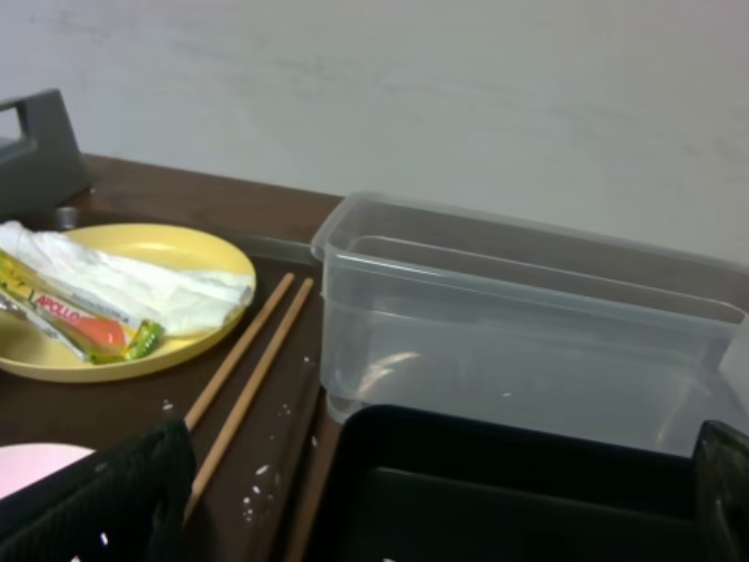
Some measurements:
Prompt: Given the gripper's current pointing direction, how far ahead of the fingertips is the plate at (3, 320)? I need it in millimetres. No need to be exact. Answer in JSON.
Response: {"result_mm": 217}

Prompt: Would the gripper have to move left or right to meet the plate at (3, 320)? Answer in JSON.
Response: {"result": "left"}

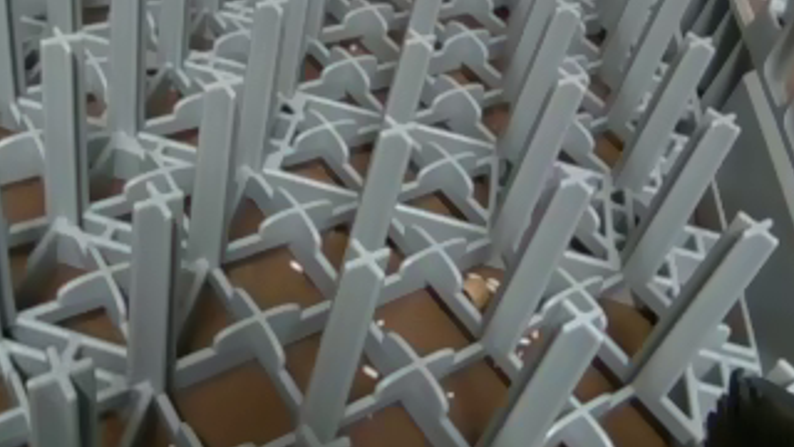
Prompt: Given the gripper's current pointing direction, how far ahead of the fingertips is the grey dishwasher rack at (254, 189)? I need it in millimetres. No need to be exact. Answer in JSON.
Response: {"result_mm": 215}

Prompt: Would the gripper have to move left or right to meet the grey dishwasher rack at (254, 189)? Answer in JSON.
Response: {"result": "left"}

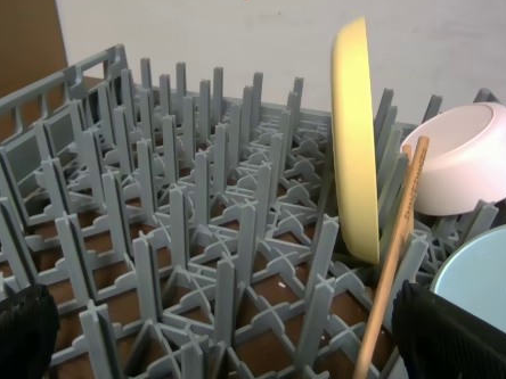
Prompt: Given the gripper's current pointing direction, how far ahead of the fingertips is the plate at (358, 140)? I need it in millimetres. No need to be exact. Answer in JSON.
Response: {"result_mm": 121}

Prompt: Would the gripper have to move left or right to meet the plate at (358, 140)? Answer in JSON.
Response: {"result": "right"}

